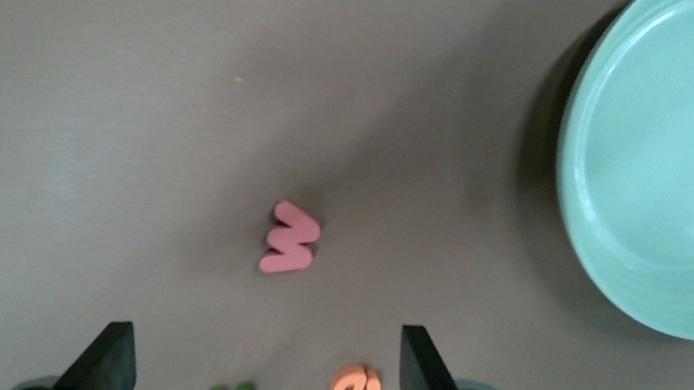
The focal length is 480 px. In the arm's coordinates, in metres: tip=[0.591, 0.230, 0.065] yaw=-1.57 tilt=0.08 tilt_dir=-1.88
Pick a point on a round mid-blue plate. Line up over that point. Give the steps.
Round mid-blue plate: at (626, 132)
Going straight down, the gripper lands at: (269, 264)
Error right in the picture ≈ 0.183 m
Error up in the picture ≈ 0.062 m
Picture right, in the arm's axes = (cos(yaw), sin(yaw)) = (cos(-1.57), sin(-1.57)) = (0.001, -1.000)
Picture up, in the arm's axes = (-sin(yaw), cos(yaw)) = (1.000, 0.001)
Move = error right · picture right + error up · picture up = 0.183 · (0.001, -1.000) + 0.062 · (1.000, 0.001) = (0.062, -0.183) m
New position = tip + move = (0.591, 0.230) + (0.062, -0.183) = (0.653, 0.047) m
Distance to move = √(0.062² + (-0.183)²) = 0.193 m
Lined up already (within 0.02 m)? 0.193 ≥ 0.02, so no
